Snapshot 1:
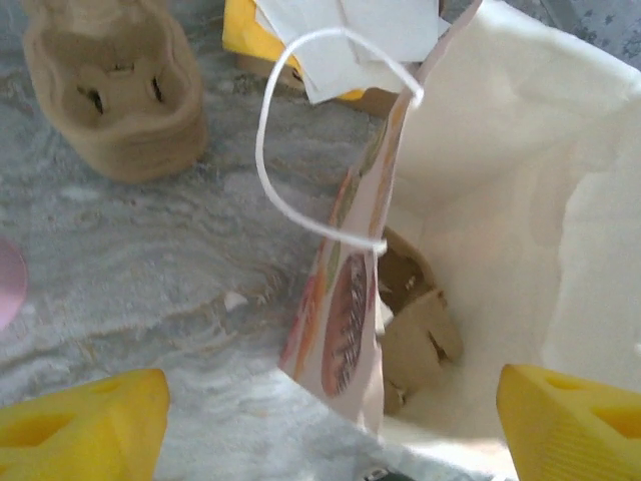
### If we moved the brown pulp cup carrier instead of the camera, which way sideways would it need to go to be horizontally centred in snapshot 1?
Right.

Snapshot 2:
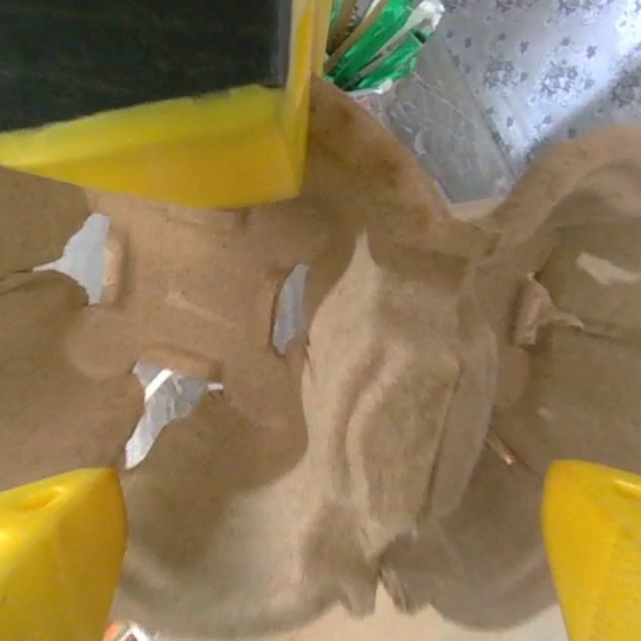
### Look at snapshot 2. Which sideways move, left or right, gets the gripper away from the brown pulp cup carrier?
Left.

